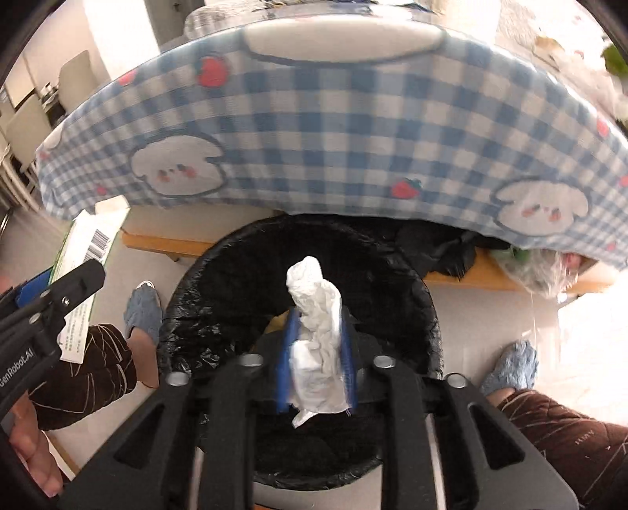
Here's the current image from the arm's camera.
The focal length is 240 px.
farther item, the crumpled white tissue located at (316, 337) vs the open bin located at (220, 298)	the open bin
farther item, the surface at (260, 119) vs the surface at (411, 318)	the surface at (411, 318)
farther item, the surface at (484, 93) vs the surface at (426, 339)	the surface at (426, 339)
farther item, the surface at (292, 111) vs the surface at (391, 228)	the surface at (391, 228)
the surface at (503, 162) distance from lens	0.123 m
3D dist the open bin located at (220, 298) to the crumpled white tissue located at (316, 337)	0.221 m
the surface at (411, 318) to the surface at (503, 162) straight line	0.161 m
